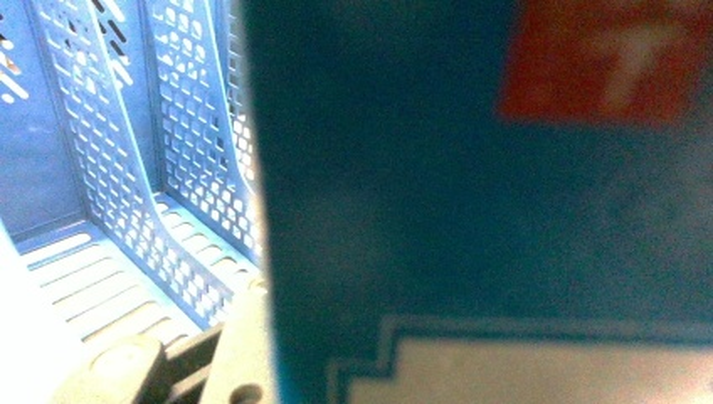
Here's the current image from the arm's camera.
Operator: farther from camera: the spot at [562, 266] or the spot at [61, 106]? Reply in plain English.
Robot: In terms of distance to the camera, between the spot at [562, 266] and the spot at [61, 106] the larger belongs to the spot at [61, 106].
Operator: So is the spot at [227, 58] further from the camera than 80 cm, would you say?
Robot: no
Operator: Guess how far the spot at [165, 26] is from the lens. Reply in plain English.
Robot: The camera sees the spot at [165, 26] at a depth of 31.5 cm.
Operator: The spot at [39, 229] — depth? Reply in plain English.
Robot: The spot at [39, 229] is at a depth of 35.1 cm.
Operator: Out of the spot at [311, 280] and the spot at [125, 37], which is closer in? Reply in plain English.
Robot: Between the spot at [125, 37] and the spot at [311, 280], the nearer to the camera turns out to be the spot at [311, 280].
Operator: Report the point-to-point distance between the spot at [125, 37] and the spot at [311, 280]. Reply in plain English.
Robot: From the spot at [125, 37] to the spot at [311, 280] it is 37.7 cm.
